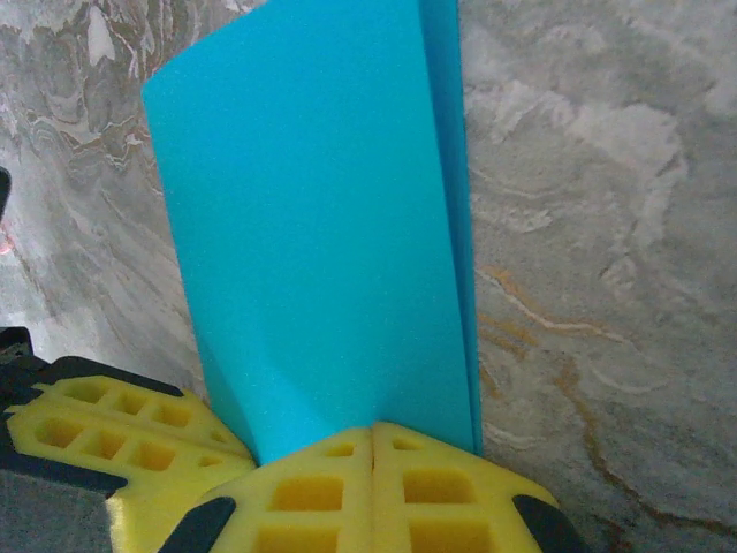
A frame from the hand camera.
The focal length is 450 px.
**Question:** In terms of distance to the camera, which is greater: point x=577, y=438 or point x=278, y=292?
**Answer:** point x=278, y=292

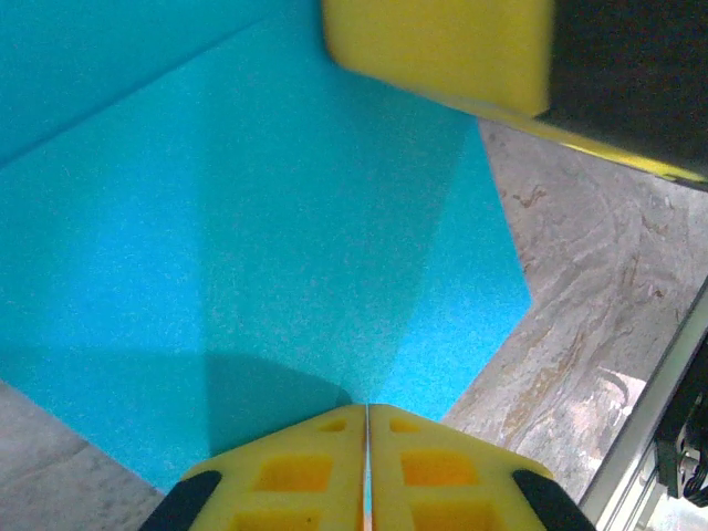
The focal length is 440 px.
**Question:** In terms of distance to the camera, which is greater: point x=532, y=500 or point x=595, y=466?
**Answer:** point x=595, y=466

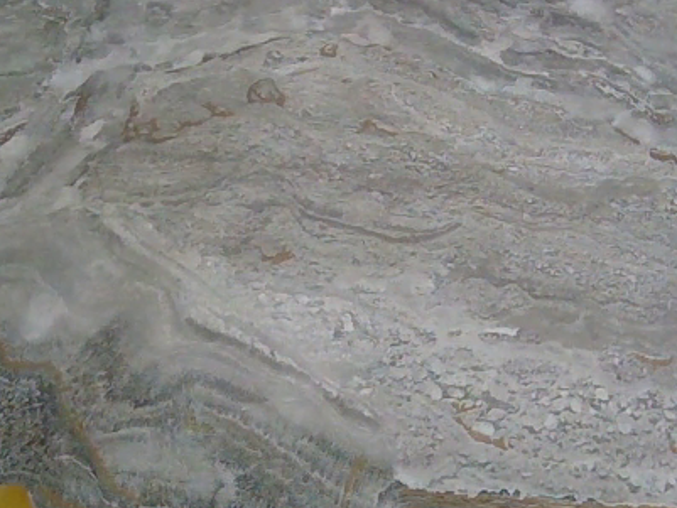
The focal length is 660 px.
**Question:** In terms of distance to the camera, which is greater: point x=220, y=49 or point x=574, y=432?
**Answer:** point x=220, y=49

